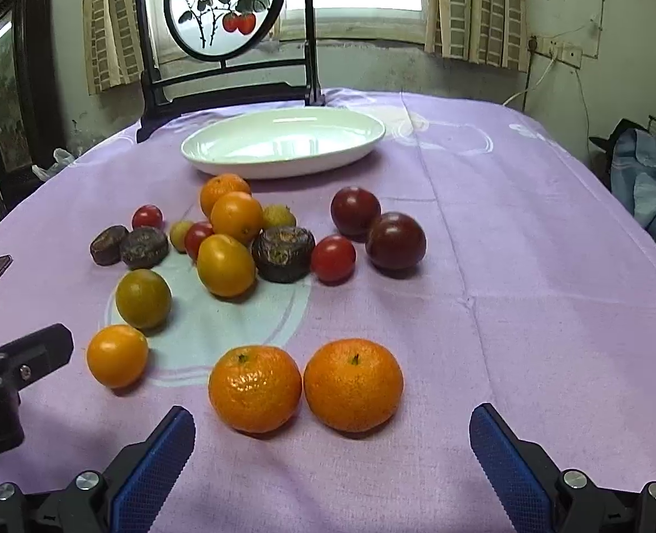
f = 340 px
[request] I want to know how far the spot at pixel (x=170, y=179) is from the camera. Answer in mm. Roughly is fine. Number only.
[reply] 393
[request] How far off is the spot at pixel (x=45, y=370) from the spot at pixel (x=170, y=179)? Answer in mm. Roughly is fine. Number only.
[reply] 342
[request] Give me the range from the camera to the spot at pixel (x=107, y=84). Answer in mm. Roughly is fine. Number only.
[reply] 940
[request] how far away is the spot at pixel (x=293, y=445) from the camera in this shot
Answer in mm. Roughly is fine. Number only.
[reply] 140
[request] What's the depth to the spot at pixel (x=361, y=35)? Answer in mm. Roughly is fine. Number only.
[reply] 999
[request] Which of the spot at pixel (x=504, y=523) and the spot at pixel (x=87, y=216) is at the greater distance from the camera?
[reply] spot at pixel (x=87, y=216)
